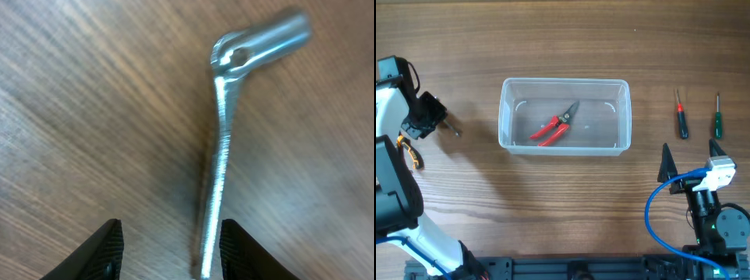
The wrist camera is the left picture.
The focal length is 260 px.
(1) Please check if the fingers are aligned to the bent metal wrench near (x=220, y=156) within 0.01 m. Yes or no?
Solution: No
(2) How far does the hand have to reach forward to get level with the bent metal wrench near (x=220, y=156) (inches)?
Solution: 1.3 in
